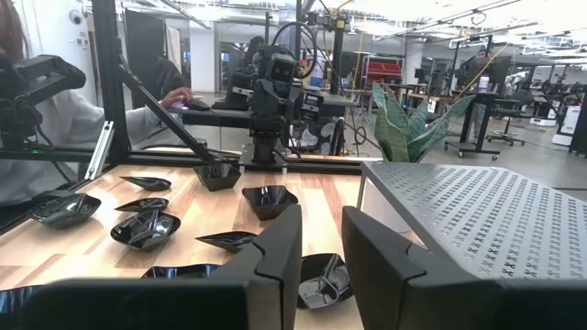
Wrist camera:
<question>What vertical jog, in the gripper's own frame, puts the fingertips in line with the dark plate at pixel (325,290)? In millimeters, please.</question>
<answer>down: 194 mm</answer>
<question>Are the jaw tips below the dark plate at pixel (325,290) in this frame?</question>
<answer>no</answer>
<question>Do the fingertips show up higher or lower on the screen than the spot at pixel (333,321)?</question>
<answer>higher</answer>
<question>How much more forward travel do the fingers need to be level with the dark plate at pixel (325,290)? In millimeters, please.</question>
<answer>175 mm</answer>
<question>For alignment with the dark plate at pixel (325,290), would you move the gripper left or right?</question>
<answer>right</answer>
